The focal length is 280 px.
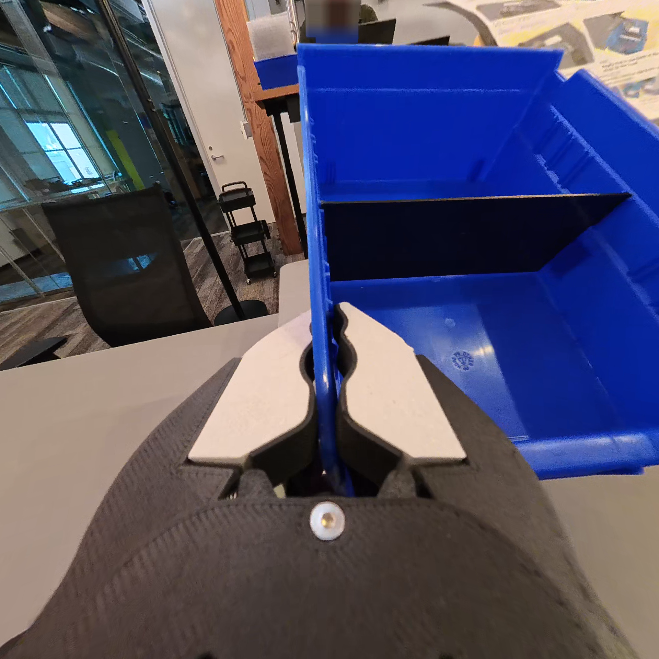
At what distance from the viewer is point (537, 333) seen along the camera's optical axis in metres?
0.205

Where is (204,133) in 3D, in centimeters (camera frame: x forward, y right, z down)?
(328.6, -149.1, -232.7)

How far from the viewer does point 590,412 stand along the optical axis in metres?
0.179

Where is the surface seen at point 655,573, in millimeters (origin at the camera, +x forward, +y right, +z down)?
(169, 200, 149)

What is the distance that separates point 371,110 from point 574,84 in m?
0.147

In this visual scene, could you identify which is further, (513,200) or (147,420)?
(147,420)

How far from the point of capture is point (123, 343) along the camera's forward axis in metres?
1.010

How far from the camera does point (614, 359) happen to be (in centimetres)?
18.0

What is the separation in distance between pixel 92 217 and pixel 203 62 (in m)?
3.309

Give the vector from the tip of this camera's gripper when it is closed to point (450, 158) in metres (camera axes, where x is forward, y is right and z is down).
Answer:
(0.130, 0.119, -0.158)

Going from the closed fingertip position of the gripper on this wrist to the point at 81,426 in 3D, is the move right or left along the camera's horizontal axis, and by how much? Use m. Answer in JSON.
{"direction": "left", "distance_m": 0.460}

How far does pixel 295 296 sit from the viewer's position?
0.516 m

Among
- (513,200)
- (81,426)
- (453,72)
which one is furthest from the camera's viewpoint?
(81,426)

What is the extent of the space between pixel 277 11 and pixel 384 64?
419.0 cm

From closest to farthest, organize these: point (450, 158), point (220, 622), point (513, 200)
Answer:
point (220, 622), point (513, 200), point (450, 158)

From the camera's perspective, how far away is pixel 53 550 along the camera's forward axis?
13.83 inches

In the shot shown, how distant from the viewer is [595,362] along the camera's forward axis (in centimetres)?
19.0

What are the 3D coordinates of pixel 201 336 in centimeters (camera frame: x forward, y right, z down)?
(68.9, -31.9, 1.7)

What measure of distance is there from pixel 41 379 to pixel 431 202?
0.908m

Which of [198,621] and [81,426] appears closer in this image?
[198,621]

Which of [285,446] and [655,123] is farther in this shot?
[655,123]

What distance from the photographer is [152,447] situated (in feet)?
0.214

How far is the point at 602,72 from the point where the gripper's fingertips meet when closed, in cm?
62.2

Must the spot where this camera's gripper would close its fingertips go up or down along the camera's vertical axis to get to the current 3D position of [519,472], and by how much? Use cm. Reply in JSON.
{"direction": "down", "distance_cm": 4.2}

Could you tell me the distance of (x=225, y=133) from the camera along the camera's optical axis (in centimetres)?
330.5

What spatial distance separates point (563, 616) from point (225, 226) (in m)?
4.702

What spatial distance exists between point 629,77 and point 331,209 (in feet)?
1.971
